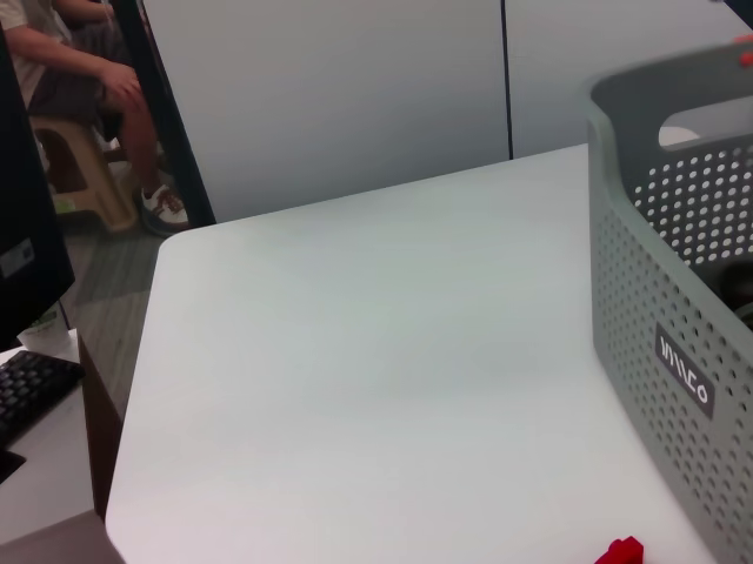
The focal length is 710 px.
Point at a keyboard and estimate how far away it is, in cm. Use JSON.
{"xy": [35, 381], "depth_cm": 91.5}
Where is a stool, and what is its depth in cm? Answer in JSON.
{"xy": [79, 175], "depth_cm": 244.1}
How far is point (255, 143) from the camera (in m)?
0.860
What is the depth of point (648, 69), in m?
0.445
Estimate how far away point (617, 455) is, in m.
0.447
